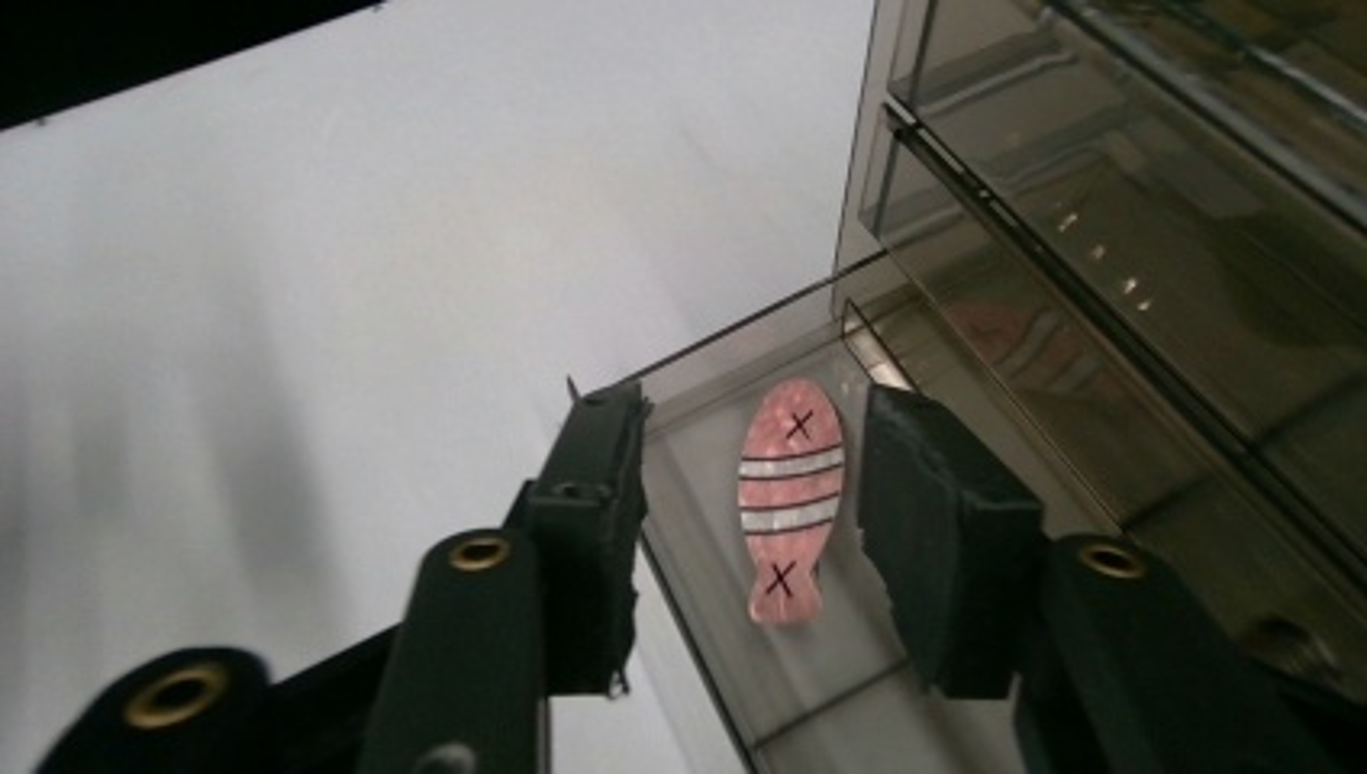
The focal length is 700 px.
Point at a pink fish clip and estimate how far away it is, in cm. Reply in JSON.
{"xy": [791, 498], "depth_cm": 15.5}
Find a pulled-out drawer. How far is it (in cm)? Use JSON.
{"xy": [839, 678], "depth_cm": 14.4}
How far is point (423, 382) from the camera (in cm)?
19.0
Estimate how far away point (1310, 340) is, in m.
0.078
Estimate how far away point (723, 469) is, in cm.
16.9
